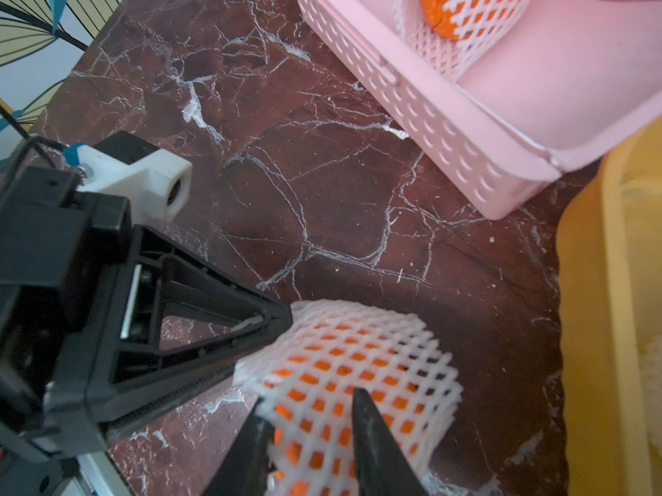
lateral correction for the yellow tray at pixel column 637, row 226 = Right.
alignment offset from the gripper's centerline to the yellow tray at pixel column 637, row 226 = Right: 175 millimetres; up: 29 millimetres.
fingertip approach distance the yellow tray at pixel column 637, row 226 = 78 millimetres.
